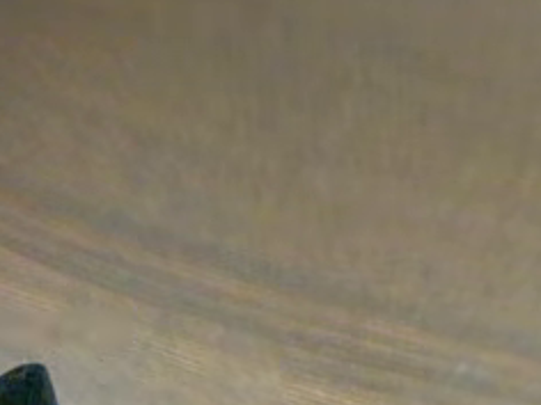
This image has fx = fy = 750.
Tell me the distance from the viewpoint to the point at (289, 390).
approx. 358 millimetres
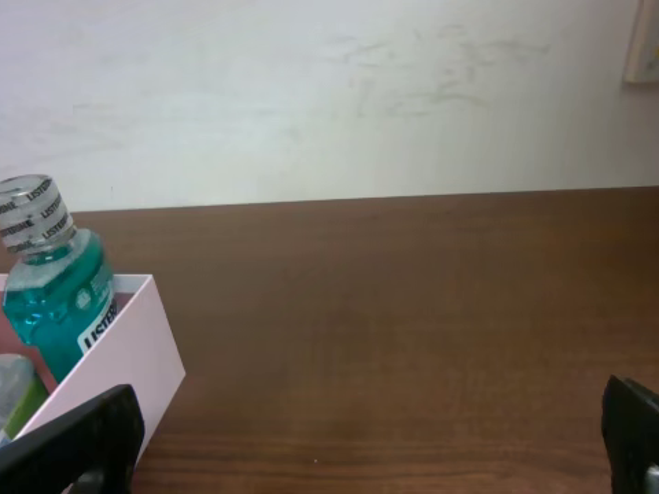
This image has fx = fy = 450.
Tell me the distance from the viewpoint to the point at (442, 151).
approx. 578 millimetres
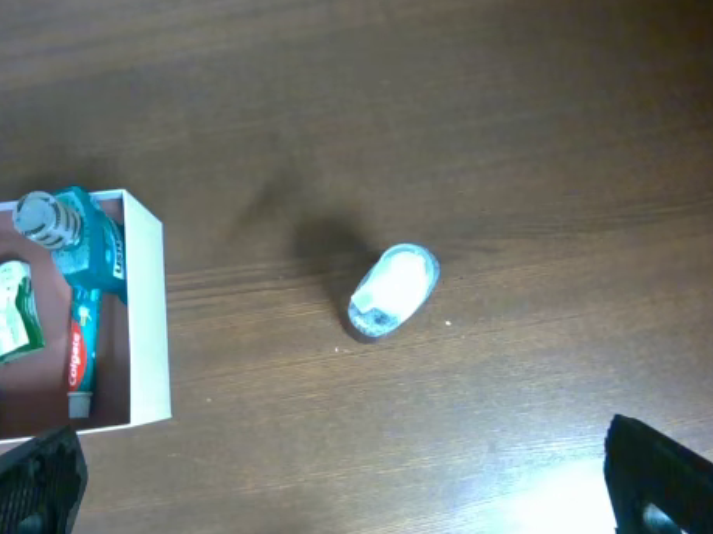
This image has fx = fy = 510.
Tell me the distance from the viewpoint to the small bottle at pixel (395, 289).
approx. 327 millimetres
